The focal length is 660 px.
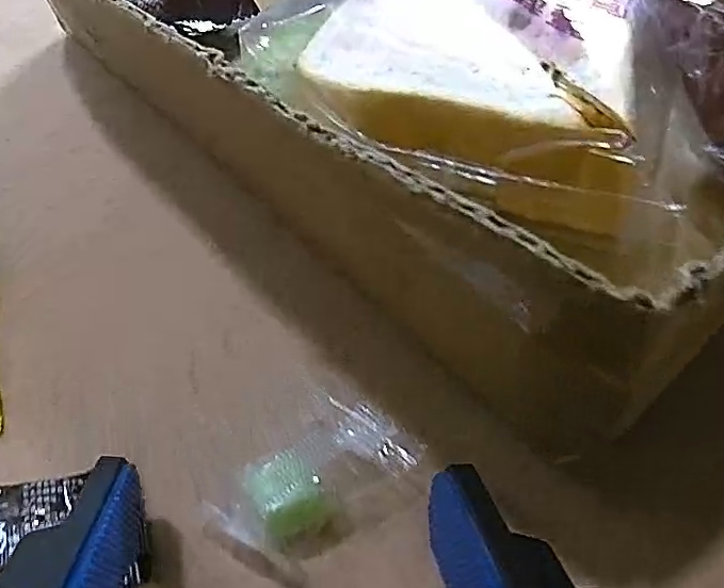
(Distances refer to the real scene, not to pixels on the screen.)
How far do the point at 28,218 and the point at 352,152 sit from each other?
0.441ft

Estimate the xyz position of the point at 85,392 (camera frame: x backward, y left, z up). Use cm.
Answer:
(-14.5, 6.5, -2.3)

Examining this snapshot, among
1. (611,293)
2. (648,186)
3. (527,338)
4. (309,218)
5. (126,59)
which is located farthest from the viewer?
(126,59)

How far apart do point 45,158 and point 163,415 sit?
0.11 metres

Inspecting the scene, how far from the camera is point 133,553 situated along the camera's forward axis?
0.370 feet

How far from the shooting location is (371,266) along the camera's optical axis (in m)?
0.13

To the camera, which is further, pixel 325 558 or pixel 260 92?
pixel 325 558

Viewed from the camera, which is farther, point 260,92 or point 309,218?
point 309,218

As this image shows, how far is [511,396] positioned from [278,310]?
2.43 inches

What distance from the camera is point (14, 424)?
14.1 centimetres

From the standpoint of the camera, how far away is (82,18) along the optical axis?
0.17 m

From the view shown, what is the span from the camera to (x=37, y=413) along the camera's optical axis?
14.2 centimetres

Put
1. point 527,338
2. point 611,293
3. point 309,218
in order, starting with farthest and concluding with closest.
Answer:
point 309,218
point 527,338
point 611,293

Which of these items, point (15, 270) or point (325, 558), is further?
point (15, 270)

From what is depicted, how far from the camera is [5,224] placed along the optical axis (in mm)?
180

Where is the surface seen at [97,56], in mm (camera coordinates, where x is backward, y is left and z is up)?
(-224, 98, 91)

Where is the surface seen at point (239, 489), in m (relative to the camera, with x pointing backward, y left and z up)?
(-0.129, 0.025, -0.040)

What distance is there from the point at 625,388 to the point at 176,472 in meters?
0.09

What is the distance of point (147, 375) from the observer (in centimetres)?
14.6

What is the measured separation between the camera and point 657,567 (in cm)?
11.1

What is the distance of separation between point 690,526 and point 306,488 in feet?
0.26

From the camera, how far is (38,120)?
0.21 m

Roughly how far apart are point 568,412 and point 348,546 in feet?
0.16
